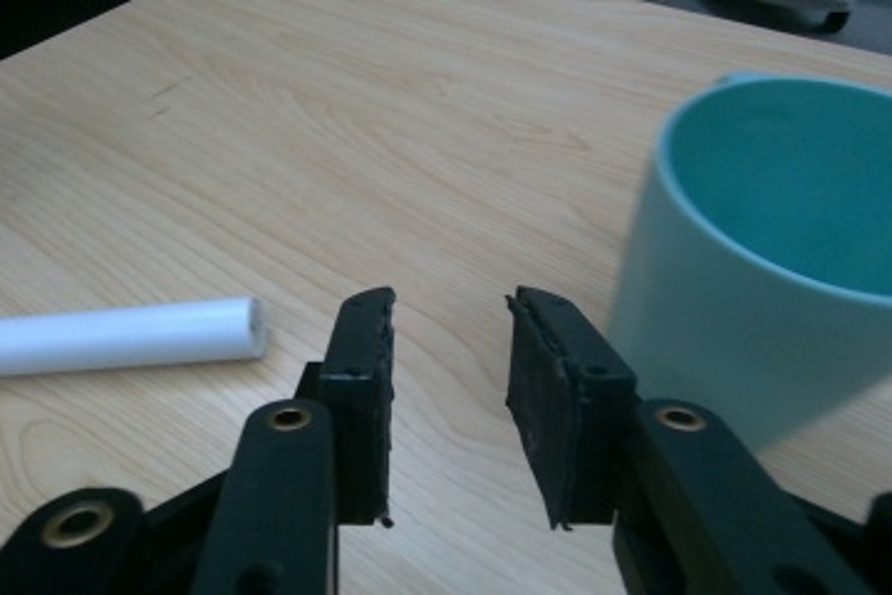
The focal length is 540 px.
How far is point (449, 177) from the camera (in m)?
0.293
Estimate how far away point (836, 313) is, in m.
0.115
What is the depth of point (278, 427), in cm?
6.7
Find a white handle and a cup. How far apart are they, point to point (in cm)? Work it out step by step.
White handle: at (194, 330), depth ≈ 21.5 cm
Cup: at (774, 301), depth ≈ 12.1 cm
Gap across the image ≈ 16.8 cm
Depth gap = 21.5 - 12.1 = 9.4 cm
Distance = sqrt(gap across the image^2 + depth gap^2) = sqrt(16.8^2 + 9.4^2) = 19.3 cm
